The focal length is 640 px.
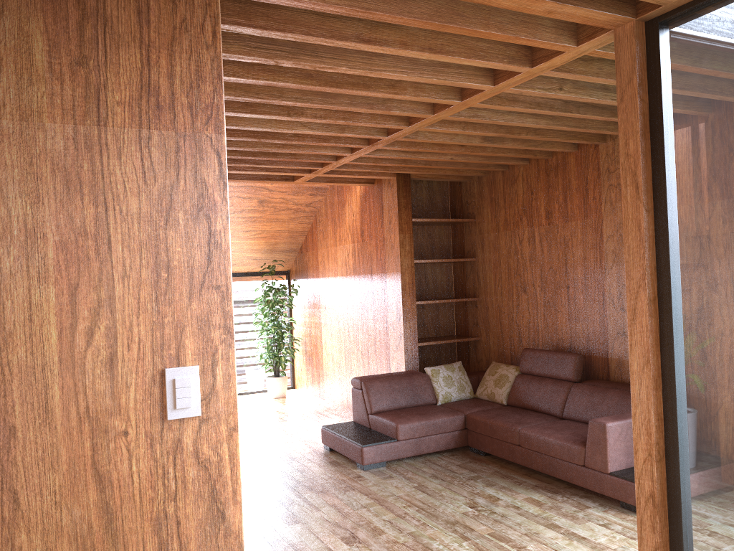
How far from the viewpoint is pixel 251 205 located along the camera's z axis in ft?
22.9

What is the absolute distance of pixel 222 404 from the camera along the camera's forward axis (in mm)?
1619

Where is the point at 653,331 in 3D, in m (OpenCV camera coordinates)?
(1.04, 0.19, 2.38)

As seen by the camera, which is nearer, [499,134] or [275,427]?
[499,134]

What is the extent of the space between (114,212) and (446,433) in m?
3.82

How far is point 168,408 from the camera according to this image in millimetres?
1552

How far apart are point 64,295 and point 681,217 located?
6.71ft

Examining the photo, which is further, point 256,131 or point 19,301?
point 256,131

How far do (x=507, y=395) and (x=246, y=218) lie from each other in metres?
3.60

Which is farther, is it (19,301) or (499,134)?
(499,134)

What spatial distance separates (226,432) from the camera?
63.8 inches

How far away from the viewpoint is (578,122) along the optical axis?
4141 millimetres

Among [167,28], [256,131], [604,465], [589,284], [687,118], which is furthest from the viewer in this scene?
[589,284]

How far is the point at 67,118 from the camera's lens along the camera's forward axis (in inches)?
57.9

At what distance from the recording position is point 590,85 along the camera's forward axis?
343cm

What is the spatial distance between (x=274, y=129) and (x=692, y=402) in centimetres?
266

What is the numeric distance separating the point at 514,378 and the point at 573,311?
74cm

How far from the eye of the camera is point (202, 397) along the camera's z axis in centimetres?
160

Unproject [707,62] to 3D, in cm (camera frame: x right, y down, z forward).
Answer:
(115, -75, 222)

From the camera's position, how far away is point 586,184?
482 cm

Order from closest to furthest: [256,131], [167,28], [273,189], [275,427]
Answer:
1. [167,28]
2. [256,131]
3. [275,427]
4. [273,189]

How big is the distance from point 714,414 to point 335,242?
16.8 ft

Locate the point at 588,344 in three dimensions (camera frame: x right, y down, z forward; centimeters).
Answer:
(161, 50, 487)
